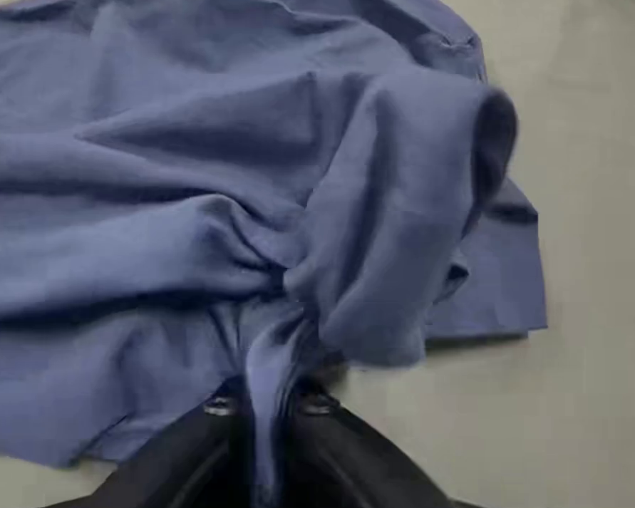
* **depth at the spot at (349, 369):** 5 in
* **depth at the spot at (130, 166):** 5 in
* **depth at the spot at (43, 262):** 5 in
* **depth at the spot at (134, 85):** 7 in
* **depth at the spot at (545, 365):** 5 in
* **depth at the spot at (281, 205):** 5 in
